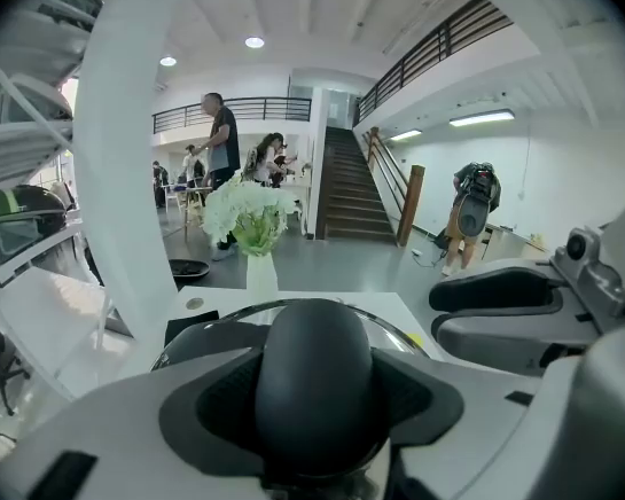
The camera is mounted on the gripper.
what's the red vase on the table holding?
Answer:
The vase is white; it holds pale flowers.
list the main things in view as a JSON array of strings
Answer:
["vase", "flowers", "table", "staircase", "railing", "people", "backpack", "ceiling lights", "pillar"]
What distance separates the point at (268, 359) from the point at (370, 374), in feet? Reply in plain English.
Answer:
It's about 0.2ft.
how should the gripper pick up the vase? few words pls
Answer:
Gently around its body, keeping it upright.
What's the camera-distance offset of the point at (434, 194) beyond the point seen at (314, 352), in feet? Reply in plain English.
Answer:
Something like 10.5ft.
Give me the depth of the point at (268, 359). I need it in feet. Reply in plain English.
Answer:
Close to 0.3ft.
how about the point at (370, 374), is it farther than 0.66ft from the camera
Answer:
no
